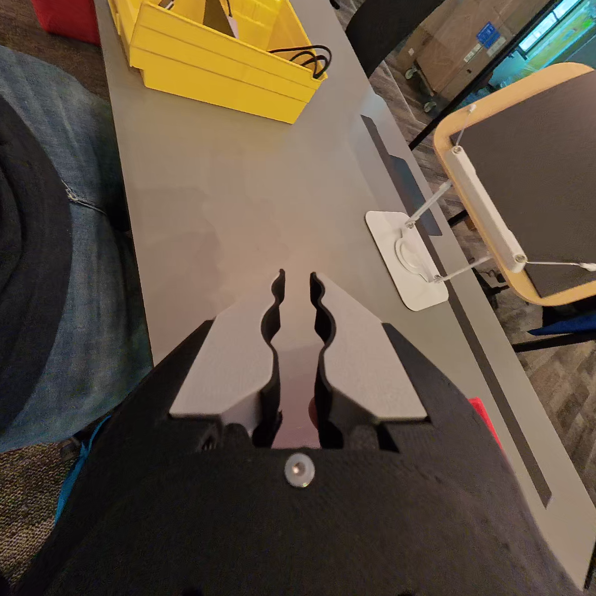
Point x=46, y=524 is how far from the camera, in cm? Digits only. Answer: 60.4
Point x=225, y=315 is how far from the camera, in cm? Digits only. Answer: 9.7
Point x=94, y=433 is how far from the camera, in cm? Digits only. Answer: 49.8
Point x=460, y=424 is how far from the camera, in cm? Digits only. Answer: 6.2
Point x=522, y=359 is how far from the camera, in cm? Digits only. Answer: 208.8
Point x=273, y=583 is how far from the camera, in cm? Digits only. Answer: 3.7
